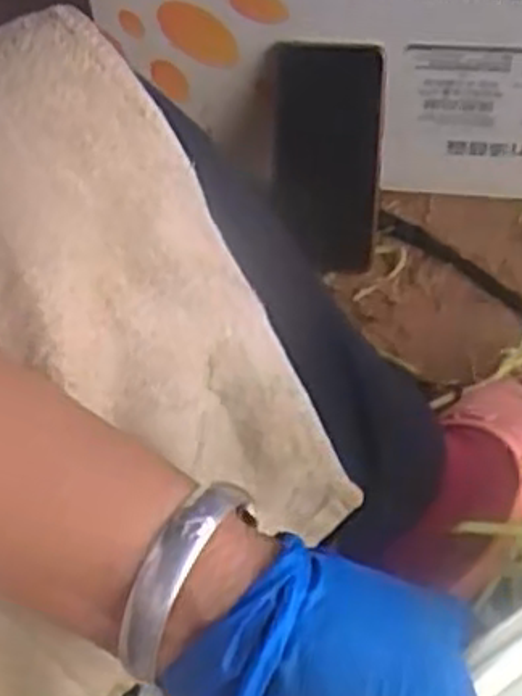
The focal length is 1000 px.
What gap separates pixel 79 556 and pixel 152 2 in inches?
19.94

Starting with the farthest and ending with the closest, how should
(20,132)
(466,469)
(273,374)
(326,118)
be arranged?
(326,118)
(466,469)
(273,374)
(20,132)

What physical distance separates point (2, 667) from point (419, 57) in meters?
0.528

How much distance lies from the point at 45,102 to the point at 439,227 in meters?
0.518

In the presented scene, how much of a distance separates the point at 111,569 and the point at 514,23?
534 mm

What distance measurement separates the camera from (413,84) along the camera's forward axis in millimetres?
735

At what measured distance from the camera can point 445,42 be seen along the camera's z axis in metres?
0.697

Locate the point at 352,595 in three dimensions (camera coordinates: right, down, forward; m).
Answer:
(0.024, 0.066, 0.278)

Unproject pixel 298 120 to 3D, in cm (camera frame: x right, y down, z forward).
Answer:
(2.9, -17.7, 76.5)

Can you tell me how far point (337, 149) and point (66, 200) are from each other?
485 mm

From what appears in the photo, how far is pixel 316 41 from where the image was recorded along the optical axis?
0.706 meters

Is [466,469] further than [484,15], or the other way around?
[484,15]

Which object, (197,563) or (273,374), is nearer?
(197,563)

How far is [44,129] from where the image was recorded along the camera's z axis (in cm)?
32.1

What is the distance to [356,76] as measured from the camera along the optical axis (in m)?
0.728

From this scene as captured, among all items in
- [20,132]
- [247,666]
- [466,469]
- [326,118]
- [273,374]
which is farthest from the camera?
[326,118]

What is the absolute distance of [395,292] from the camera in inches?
30.46

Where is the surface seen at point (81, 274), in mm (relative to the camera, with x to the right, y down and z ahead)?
(-59, -24, 327)

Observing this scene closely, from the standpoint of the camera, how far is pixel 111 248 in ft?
1.095

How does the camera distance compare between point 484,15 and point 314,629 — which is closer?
point 314,629

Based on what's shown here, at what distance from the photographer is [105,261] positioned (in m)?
0.335

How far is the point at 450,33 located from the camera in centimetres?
69.0

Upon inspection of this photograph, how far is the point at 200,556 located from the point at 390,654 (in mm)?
55
